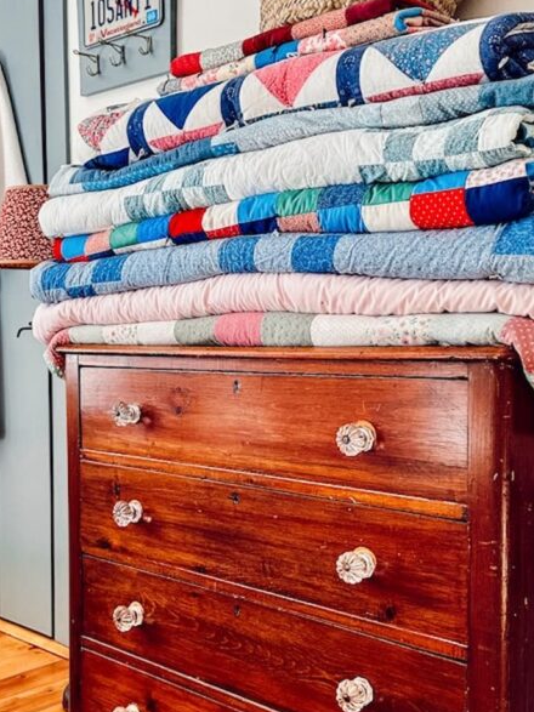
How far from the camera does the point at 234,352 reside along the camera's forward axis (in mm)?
1534

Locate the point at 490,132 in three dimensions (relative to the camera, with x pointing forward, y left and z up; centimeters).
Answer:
(125, -30, 30)

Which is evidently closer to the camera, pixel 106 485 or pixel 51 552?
pixel 106 485

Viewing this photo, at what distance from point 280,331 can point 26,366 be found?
1.58 meters

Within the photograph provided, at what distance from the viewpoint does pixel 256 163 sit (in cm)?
154

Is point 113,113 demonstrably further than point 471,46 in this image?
Yes

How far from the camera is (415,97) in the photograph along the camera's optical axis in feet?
4.57

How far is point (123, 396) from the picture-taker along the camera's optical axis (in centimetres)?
178

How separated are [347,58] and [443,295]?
44cm

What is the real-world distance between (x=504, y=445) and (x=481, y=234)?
0.95ft

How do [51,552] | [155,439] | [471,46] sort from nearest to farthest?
[471,46] → [155,439] → [51,552]

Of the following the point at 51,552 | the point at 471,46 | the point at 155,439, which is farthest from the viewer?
the point at 51,552

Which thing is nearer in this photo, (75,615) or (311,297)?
(311,297)

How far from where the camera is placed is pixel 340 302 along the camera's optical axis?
4.63 ft

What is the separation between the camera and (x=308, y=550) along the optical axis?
4.75 feet

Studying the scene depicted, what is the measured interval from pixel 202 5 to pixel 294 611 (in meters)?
1.58

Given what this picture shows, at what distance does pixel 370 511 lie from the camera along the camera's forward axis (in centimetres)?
137

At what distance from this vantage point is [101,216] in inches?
72.1

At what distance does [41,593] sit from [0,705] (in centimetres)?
51

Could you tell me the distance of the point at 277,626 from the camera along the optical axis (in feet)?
4.91

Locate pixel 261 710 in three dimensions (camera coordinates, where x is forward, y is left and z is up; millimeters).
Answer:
(1519, 9, -603)

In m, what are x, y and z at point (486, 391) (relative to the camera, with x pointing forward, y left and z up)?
(1.23, -0.29, -0.05)

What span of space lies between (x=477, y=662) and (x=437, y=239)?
60 cm
